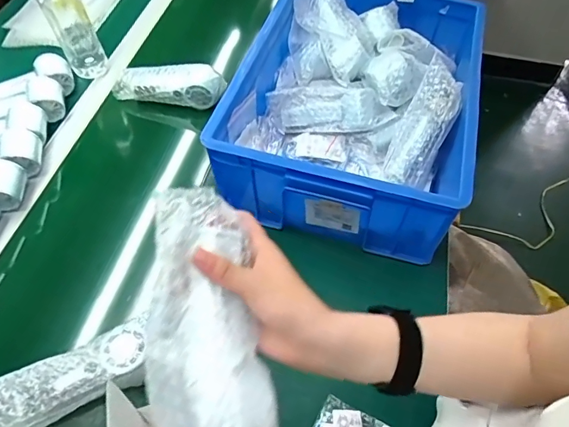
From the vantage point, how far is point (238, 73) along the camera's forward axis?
2.049 feet

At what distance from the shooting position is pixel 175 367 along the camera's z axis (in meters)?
0.276

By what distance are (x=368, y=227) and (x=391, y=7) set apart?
1.393 ft

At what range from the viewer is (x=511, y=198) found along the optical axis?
174.0 cm

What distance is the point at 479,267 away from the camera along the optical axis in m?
1.084

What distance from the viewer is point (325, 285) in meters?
0.755

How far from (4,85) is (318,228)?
60.7 cm

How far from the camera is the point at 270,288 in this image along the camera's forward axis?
0.313 m

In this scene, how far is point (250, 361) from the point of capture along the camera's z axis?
0.292 metres

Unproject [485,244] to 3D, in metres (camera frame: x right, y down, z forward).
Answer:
(0.559, 0.086, 1.166)

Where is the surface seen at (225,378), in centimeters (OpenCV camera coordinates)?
(-3.7, 10.6, 27.9)

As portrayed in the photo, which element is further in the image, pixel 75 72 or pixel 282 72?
pixel 75 72

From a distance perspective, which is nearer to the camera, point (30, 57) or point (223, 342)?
point (223, 342)

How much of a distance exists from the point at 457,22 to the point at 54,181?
0.756 meters

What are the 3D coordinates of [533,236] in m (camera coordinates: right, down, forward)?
(0.904, 0.084, 1.503)

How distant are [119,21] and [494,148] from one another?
1.445 m

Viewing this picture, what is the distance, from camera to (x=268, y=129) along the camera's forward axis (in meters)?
0.730

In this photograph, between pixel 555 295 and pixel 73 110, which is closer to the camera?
pixel 73 110

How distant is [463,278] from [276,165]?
2.437 feet

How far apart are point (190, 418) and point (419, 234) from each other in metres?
0.412

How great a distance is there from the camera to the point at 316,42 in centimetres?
74.7

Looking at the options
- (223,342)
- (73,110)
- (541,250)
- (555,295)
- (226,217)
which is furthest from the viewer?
(541,250)

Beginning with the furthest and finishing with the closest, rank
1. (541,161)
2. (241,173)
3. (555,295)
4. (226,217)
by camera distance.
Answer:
(541,161)
(555,295)
(241,173)
(226,217)
